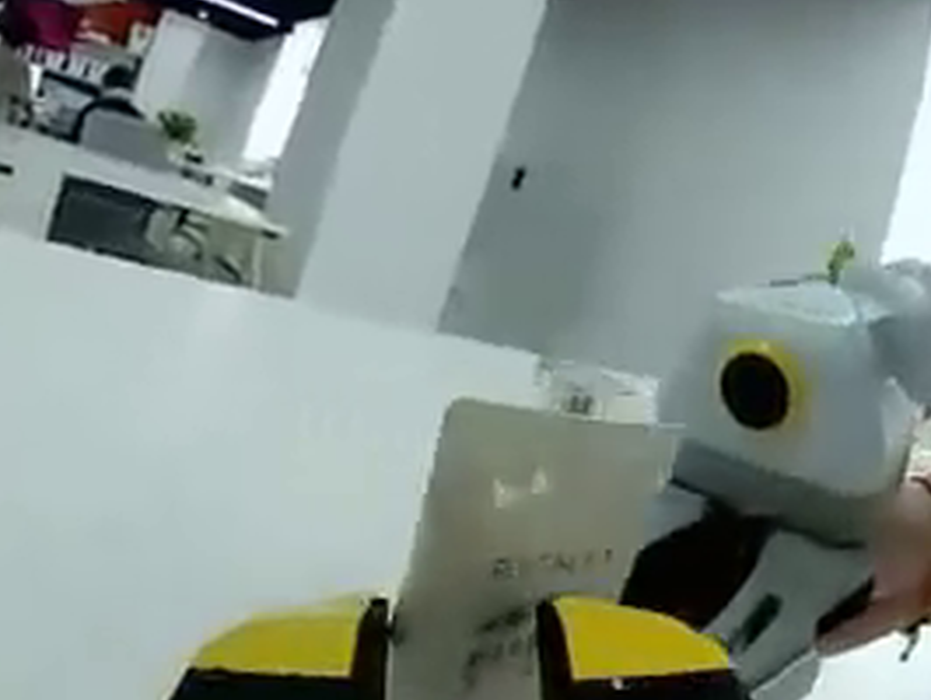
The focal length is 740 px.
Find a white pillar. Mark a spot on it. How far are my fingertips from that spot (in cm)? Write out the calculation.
Where the fingertips would meet: pixel (437, 539), depth ≈ 12.4 cm
White pillar: pixel (425, 57), depth ≈ 281.9 cm
Ahead = object depth - fingertip depth = 281.9 - 12.4 = 269.5 cm
Right of the fingertips ≈ -10.1 cm
Down from the fingertips ≈ -82.2 cm
Total distance = sqrt(ahead^2 + right^2 + down^2) = sqrt(269.5^2 + (-10.1)^2 + (-82.2)^2) = 281.9 cm
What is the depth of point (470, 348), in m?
1.285
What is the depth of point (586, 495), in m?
0.118
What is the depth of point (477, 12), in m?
2.873
